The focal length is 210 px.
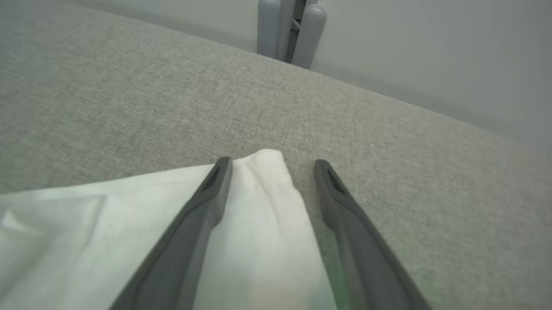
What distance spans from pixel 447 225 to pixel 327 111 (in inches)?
3.75

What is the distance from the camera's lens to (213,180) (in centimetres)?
8.9

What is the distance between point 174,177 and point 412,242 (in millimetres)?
124

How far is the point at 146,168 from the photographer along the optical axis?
10.6cm

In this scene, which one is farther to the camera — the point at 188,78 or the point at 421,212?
the point at 188,78

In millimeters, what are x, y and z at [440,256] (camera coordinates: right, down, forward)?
(83, 53, 104)

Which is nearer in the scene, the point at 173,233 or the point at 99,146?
the point at 173,233

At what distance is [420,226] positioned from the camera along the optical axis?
112 millimetres

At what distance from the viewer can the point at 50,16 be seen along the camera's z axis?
0.15m

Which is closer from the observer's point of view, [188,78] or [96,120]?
[96,120]

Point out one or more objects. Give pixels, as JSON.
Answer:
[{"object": "white sleeve", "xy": [263, 206]}]

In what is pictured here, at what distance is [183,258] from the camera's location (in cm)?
6.1

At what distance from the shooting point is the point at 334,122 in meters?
0.14

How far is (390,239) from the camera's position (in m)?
0.10

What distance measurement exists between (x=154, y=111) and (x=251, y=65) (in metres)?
0.07

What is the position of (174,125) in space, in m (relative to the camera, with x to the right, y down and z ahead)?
(-0.058, -0.016, 0.122)

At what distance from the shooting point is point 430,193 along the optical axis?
0.407 ft

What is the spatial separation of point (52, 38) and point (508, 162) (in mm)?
339
